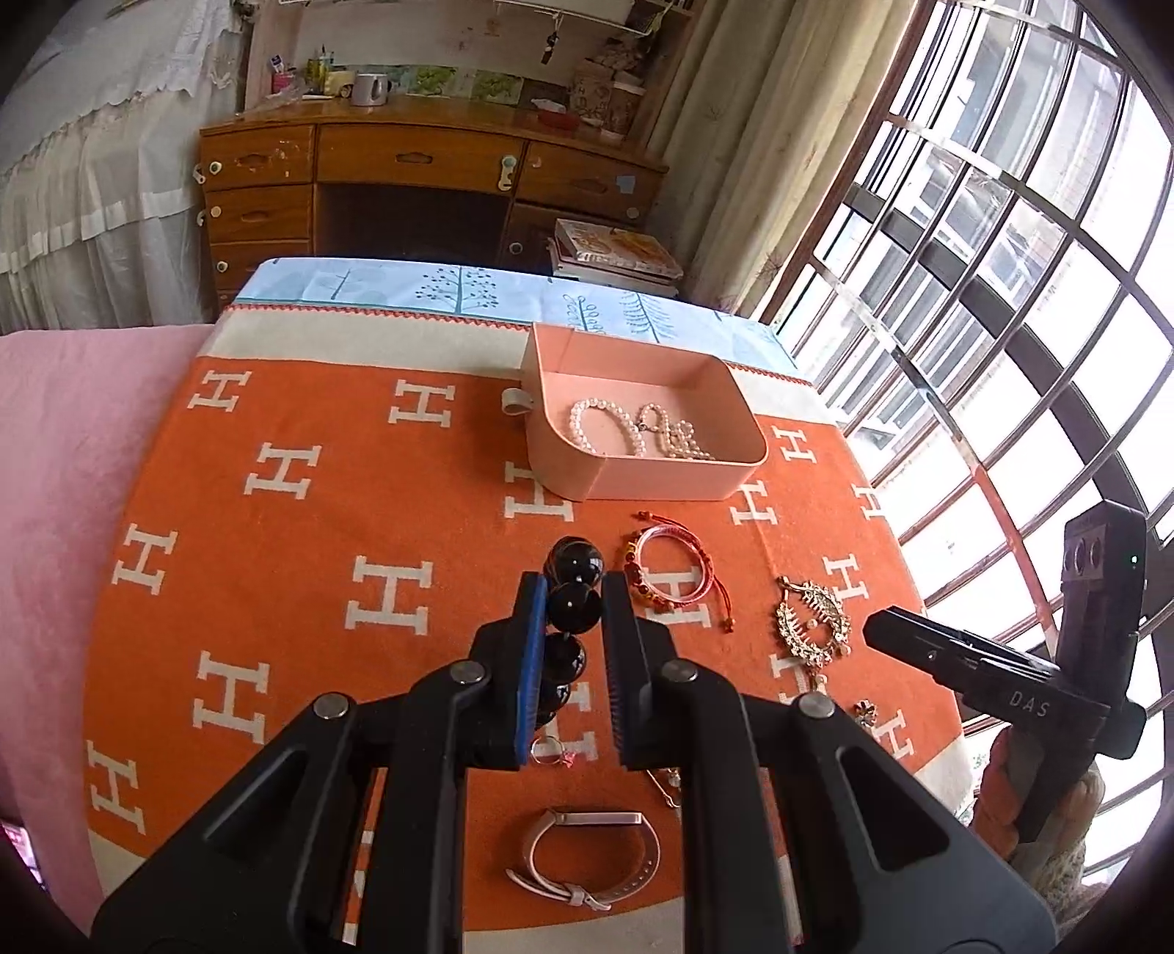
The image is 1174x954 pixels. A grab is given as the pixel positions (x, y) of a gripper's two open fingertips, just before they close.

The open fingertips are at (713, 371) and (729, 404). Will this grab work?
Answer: No

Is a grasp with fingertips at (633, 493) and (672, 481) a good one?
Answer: No

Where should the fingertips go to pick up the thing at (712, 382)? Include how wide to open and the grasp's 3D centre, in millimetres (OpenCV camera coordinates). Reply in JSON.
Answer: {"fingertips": [[509, 385], [550, 396]], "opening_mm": 31, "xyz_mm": [-34, -52, 329]}

